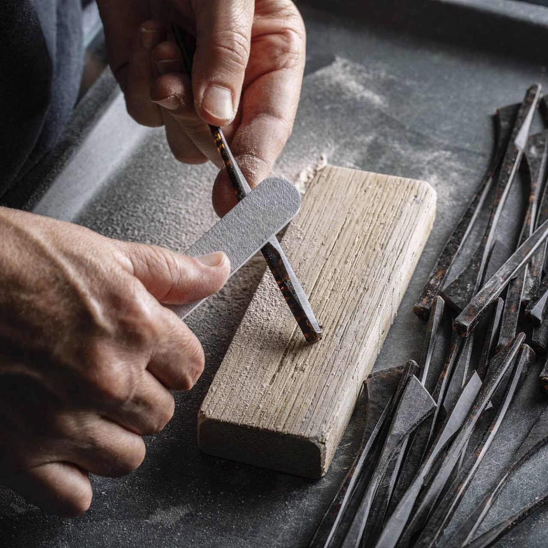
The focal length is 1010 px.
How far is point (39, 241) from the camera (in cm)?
32.1
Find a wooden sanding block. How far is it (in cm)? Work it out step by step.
Position in the image: (352, 315)
Opposite edges: (246, 462), (393, 177)
Apparent size = √((393 − 246)² + (462 − 177)²) = 321 px
Physical size ≈ 12.2 cm
Distance = focal length × physical size ÷ apparent size = 1010 × 12.2 ÷ 321 = 38.4 cm
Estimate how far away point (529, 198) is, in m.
0.45
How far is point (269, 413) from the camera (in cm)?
35.6
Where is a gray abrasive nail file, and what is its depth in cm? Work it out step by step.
Position in the image: (248, 227)
Opposite edges: (168, 306), (293, 183)
Apparent size = √((293 − 168)² + (306 − 183)²) = 175 px
Physical size ≈ 6.3 cm
Distance = focal length × physical size ÷ apparent size = 1010 × 6.3 ÷ 175 = 36.4 cm
